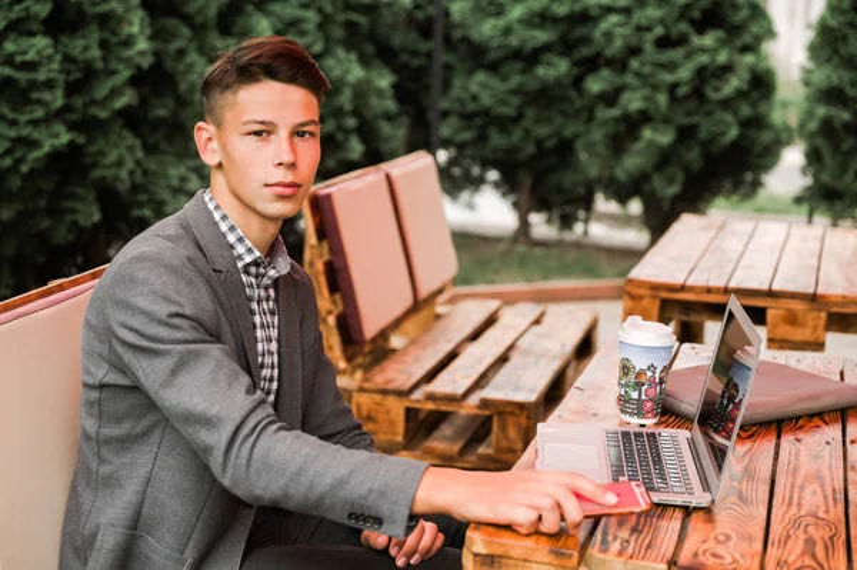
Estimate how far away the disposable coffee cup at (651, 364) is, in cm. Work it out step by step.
Endpoints: (653, 321), (625, 422)
Real span ≈ 22.3 cm
Span in the image = √((653 − 625)² + (422 − 321)²) = 105 px
Focal length ≈ 1110 px
Distance = focal length × real span / span in the image = 1110 × 22.3 / 105 = 235.7 cm
